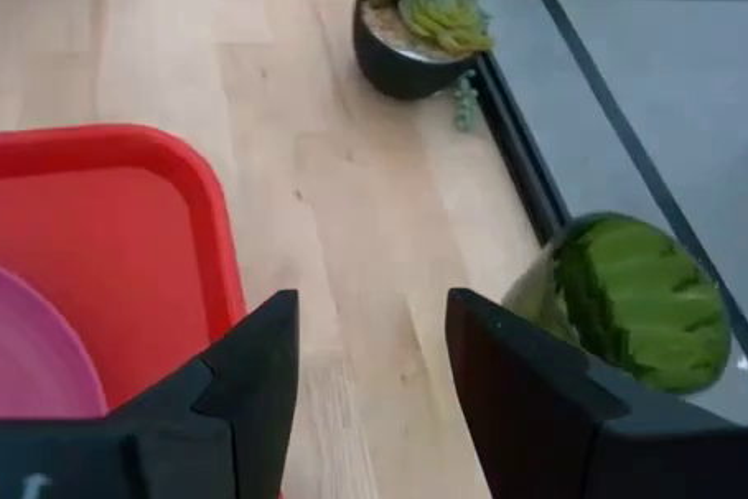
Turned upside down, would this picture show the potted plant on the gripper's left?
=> yes
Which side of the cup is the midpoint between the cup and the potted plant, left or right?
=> left
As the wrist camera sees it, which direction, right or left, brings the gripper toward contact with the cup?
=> right
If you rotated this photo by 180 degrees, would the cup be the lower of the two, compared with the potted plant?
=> no
